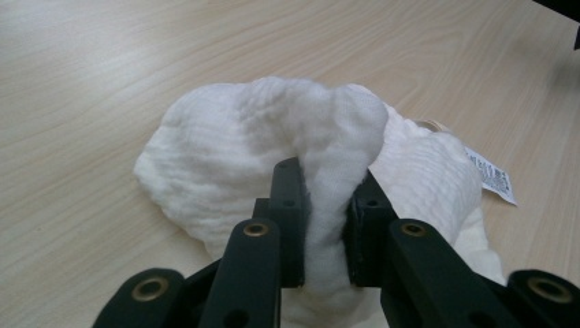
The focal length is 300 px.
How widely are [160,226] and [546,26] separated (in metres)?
0.494

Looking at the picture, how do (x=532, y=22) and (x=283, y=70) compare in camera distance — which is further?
(x=532, y=22)

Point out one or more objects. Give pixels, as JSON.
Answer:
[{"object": "cloth", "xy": [274, 130]}]

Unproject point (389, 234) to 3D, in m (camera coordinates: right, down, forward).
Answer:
(0.024, 0.017, 0.071)

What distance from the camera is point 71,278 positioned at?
0.131 m

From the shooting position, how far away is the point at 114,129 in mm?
178

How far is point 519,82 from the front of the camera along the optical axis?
28.6cm

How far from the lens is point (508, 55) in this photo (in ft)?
1.026

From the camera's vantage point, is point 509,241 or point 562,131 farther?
point 562,131

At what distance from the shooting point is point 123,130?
17.8 cm

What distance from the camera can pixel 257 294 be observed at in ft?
0.171

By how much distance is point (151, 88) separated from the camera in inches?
7.91

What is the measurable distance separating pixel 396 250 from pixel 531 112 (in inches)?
11.07

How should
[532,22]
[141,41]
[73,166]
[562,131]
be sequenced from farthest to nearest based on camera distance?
[532,22] → [562,131] → [141,41] → [73,166]

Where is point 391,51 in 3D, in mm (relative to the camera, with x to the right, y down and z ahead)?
(97, -105, 276)

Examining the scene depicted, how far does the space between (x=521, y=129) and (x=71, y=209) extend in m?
0.323

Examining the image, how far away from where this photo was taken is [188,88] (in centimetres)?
20.7

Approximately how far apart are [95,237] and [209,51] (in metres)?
0.157
